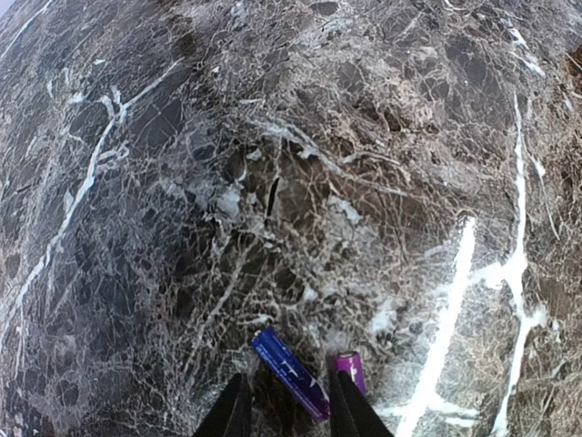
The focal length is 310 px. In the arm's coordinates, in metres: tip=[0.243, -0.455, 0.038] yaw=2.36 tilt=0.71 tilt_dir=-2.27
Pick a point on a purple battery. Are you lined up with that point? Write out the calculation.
Purple battery: pixel (269, 346)
Spot straight below the gripper: (293, 377)
Gap right in the picture ≈ -0.009 m
Gap up in the picture ≈ 0.012 m
Picture right, in the arm's axes = (cos(yaw), sin(yaw)) = (cos(2.36), sin(2.36)) = (-0.710, 0.704)
Picture up, in the arm's axes = (-sin(yaw), cos(yaw)) = (-0.704, -0.710)
Move = gap right · picture right + gap up · picture up = -0.009 · (-0.710, 0.704) + 0.012 · (-0.704, -0.710) = (-0.002, -0.015) m
Goal = tip + move = (0.243, -0.455) + (-0.002, -0.015) = (0.241, -0.470) m
Distance to move = √((-0.002)² + (-0.015)²) = 0.015 m
Lined up (within 0.02 m)? 0.015 < 0.02, so yes
